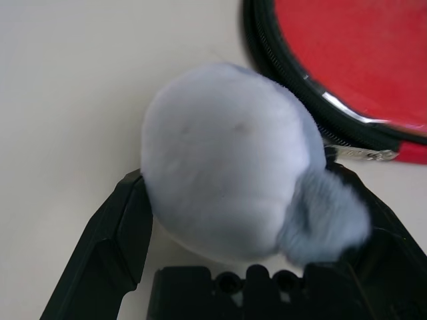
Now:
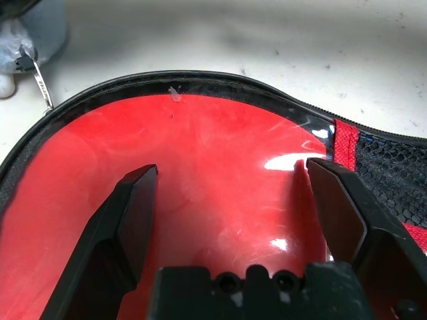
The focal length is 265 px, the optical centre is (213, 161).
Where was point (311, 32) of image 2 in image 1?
out of view
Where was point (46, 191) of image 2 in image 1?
out of view
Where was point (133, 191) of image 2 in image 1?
on the gripper
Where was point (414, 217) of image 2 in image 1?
out of view
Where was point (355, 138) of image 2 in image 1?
out of view
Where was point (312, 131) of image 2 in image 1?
out of view
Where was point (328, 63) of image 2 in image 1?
out of view
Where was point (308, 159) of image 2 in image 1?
out of view
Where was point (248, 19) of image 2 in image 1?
out of view
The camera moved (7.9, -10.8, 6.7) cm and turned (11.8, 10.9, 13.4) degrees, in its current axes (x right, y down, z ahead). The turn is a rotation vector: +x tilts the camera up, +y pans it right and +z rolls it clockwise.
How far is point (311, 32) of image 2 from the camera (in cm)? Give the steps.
In image 1: out of view, so can't triangulate
Estimated depth ≈ 19.9 cm
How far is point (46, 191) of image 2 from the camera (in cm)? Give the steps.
In image 1: out of view, so can't triangulate
Estimated depth ≈ 12.1 cm
